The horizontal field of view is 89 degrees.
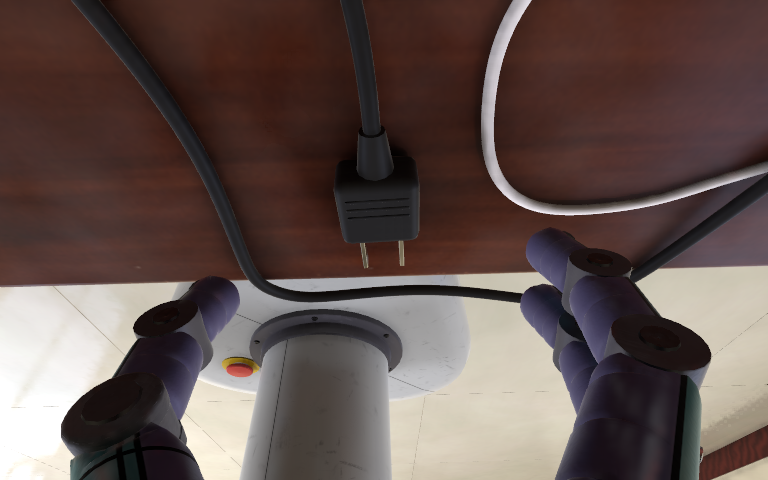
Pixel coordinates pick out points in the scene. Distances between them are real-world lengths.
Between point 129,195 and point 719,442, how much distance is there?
2.40 m

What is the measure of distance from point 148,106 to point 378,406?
36.8 cm

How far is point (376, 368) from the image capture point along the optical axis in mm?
428

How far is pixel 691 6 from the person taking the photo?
0.291 feet

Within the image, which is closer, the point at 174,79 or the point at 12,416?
the point at 174,79

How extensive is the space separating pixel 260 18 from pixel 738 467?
8.067 ft

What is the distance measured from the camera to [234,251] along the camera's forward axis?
13.6cm

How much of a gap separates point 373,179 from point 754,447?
2316mm

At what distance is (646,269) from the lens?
0.15 meters

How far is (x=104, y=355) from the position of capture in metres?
1.01

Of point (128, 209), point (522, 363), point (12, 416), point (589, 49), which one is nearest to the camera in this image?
point (589, 49)

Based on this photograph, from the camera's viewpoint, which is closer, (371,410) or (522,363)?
(371,410)

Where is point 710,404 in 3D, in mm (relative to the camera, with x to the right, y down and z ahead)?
(1150, 579, 1376)

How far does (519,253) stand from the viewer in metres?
0.15

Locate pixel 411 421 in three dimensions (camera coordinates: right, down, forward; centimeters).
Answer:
(10.0, 66.1, 142.2)

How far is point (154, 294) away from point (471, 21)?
90.8cm

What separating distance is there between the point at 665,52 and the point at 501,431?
1.69 metres

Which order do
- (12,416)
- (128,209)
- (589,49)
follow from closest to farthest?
1. (589,49)
2. (128,209)
3. (12,416)

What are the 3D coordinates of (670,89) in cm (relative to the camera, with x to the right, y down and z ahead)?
(7.5, -4.0, 10.3)

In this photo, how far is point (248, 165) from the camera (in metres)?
0.12

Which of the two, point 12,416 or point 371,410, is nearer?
point 371,410

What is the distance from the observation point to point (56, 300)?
2.731ft

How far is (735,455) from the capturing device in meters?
1.70
